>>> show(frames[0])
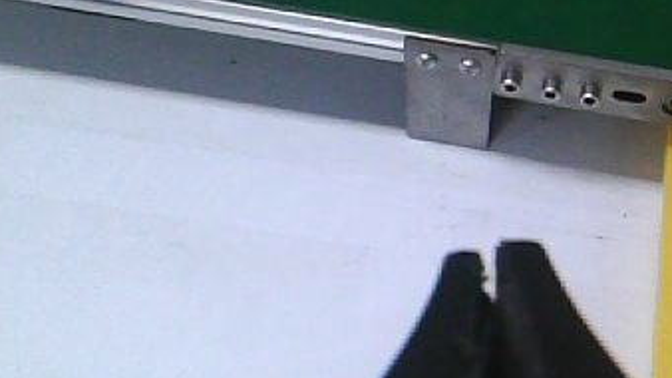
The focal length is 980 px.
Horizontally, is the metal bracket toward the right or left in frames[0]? Right
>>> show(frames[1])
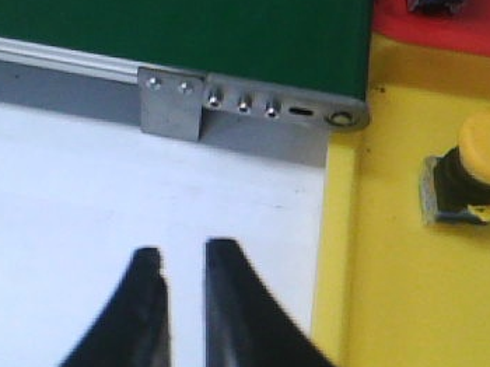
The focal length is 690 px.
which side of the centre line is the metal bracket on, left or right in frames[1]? Left
